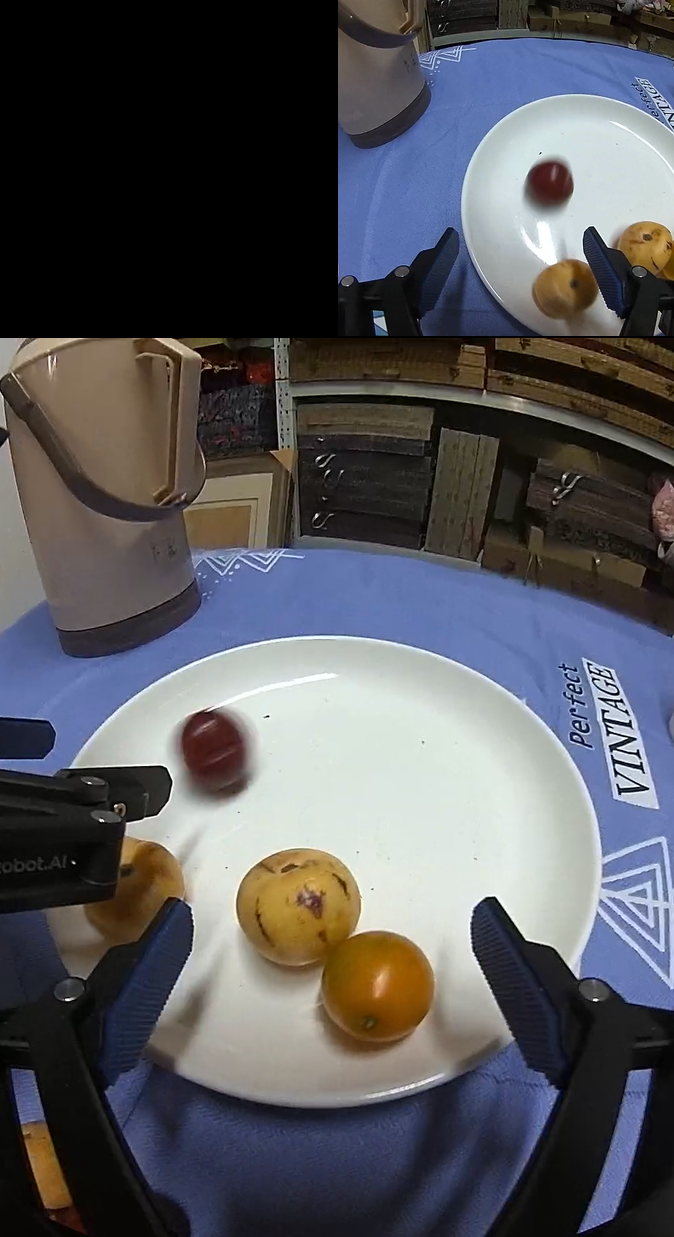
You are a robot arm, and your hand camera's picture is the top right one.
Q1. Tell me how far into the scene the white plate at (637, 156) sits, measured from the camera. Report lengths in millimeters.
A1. About 217 mm.

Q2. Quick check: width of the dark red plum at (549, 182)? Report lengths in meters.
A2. About 0.039 m.

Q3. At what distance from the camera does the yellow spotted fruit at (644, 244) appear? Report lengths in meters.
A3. About 0.131 m.

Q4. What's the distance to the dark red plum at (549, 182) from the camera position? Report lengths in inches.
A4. About 6.3 in.

